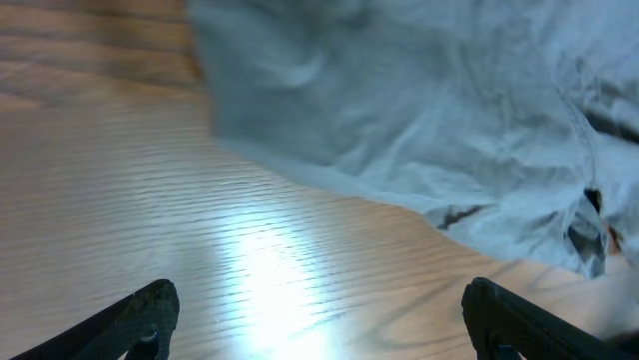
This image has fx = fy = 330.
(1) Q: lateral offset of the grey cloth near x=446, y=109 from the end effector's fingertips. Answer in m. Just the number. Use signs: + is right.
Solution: 0.093
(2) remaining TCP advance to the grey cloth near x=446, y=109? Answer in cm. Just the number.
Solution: 16.8
